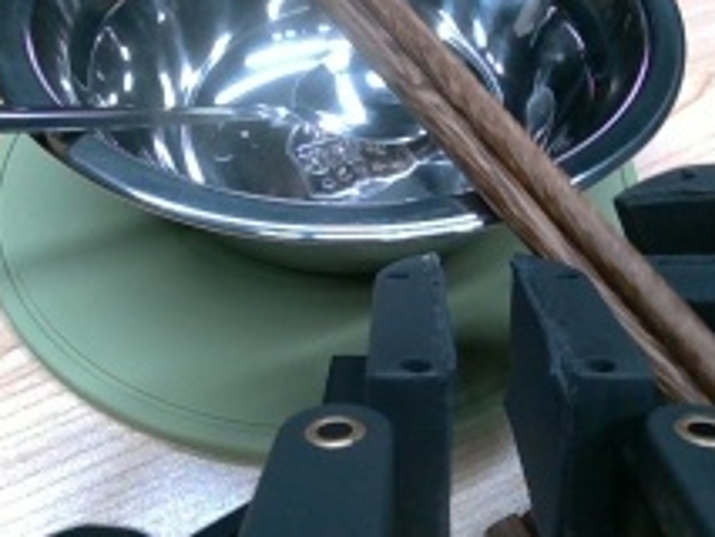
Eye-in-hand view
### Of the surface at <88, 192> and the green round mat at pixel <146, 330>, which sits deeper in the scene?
The surface at <88, 192>, it's more distant.

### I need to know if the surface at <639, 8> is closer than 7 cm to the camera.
no

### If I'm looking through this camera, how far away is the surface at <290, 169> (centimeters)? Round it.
18 cm, roughly.

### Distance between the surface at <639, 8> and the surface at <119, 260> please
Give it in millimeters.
About 125 mm apart.

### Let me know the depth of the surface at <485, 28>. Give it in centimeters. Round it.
Estimated at 19 cm.

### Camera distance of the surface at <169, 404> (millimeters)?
Estimated at 144 mm.

